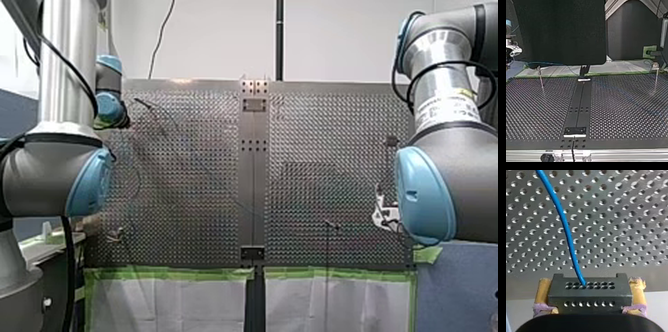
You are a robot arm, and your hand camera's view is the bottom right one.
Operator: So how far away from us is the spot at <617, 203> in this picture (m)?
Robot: Estimated at 0.310m.
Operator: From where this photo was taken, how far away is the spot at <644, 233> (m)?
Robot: Looks like 0.339m.
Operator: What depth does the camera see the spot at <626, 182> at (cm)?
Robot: Roughly 29.2cm from the viewpoint.
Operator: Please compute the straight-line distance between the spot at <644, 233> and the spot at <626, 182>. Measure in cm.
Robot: roughly 8.3cm
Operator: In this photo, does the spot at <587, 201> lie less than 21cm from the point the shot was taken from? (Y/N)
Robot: N.
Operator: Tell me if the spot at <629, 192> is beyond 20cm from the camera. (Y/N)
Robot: Y.
